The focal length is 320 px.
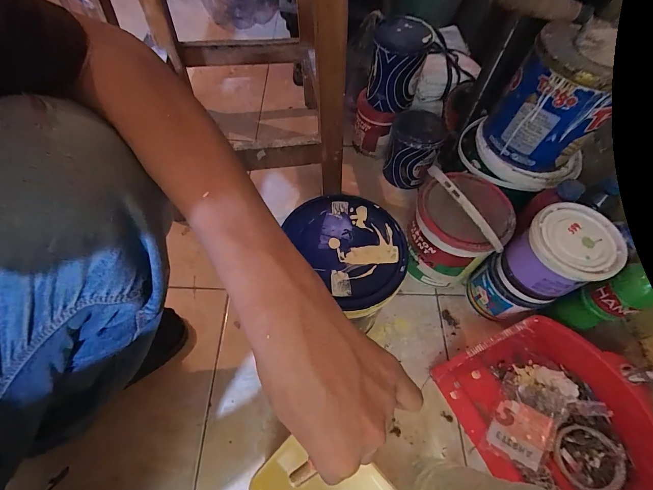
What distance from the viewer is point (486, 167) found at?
21.56 inches

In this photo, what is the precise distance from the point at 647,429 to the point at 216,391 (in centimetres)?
62.6

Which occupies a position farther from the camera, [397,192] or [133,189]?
[397,192]

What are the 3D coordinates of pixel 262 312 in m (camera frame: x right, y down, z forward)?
(-0.037, 0.039, 0.185)

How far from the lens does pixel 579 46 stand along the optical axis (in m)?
0.409

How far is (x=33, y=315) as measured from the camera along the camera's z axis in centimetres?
21.2

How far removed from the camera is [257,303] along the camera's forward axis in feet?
0.612

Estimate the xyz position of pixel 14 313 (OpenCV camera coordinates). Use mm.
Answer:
(-202, 44, 207)

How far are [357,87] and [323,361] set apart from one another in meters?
0.707

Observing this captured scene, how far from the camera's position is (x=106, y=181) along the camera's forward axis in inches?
7.80

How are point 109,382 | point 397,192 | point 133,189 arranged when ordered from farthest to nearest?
point 397,192
point 109,382
point 133,189

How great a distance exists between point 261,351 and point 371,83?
0.602 meters

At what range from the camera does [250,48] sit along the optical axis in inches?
28.42

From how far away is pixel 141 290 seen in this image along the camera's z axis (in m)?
0.242

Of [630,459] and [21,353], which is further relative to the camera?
[630,459]

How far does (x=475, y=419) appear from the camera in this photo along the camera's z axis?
1.653 ft

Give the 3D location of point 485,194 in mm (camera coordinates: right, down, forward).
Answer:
(266, -85, 533)

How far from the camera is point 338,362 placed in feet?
0.617

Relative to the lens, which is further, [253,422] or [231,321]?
[231,321]

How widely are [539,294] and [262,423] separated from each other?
1.513ft

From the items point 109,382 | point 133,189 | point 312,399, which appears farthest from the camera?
point 109,382

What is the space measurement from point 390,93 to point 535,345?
527 mm

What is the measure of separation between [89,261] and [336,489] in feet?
1.409
